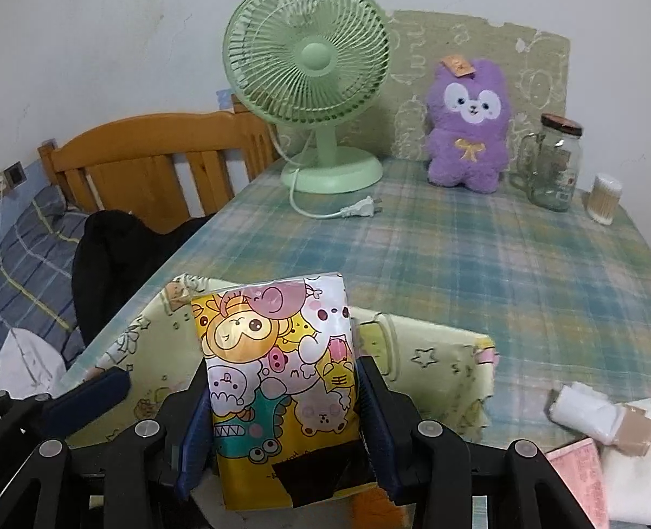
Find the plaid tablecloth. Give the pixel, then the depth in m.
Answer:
[480,255], 0.363 m

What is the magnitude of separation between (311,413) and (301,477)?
0.021 meters

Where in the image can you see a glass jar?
[556, 162]

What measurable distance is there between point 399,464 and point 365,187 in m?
0.478

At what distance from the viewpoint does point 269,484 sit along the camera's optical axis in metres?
0.085

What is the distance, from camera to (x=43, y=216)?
2.686 feet

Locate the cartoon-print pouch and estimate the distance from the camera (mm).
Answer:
(279, 368), 96 mm

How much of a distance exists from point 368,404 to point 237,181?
72.5 centimetres

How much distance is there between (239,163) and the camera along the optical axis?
712 mm

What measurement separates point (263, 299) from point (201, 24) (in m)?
0.693

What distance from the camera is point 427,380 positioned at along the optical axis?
6.85 inches

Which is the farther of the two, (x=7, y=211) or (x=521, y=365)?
(x=7, y=211)

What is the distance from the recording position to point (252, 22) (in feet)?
1.041

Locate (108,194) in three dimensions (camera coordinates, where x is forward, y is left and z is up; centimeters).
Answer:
(88.8, 68.3, 23.5)

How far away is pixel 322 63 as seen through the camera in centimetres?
34.6

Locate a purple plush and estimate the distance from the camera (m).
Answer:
(466, 124), 0.441 m

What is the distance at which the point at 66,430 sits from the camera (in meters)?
0.097

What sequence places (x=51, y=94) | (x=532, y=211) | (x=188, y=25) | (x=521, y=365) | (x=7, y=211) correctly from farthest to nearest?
(x=7, y=211)
(x=51, y=94)
(x=188, y=25)
(x=532, y=211)
(x=521, y=365)

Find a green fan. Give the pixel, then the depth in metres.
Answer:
(312,76), 0.359 metres

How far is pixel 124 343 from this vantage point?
6.43 inches

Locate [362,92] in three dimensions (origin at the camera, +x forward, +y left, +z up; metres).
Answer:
(0.401, -0.054, 0.227)
